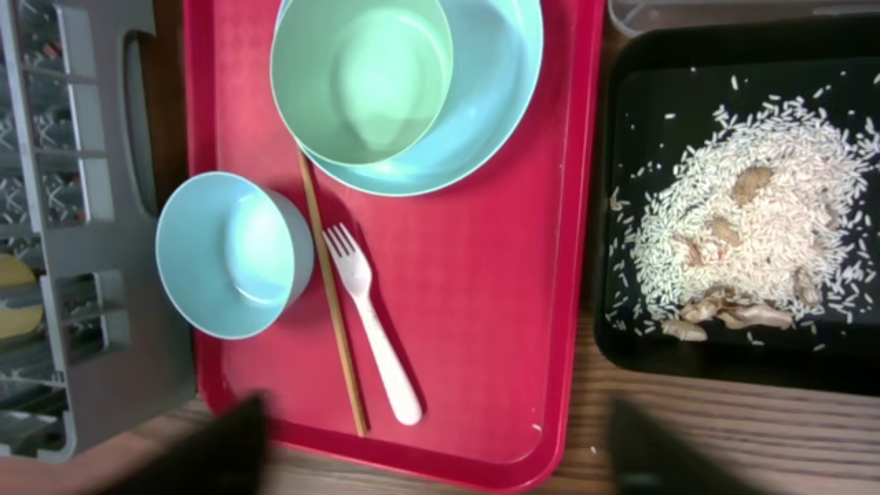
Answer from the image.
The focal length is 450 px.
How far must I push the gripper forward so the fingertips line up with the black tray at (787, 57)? 19.5 cm.
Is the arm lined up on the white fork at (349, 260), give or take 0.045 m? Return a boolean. False
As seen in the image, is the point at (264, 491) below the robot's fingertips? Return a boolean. True.
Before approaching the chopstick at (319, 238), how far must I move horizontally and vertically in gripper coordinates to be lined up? 8.9 cm to the left and 6.3 cm down.
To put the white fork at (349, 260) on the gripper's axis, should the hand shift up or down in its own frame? Down.
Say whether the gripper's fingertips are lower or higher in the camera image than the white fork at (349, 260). Lower.
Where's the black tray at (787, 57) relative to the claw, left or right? Right.
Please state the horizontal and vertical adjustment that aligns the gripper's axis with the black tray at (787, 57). 19.3 cm to the right and 6.5 cm up.
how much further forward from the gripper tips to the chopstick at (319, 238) 23.7 cm.
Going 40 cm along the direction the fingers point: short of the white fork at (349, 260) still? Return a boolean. False
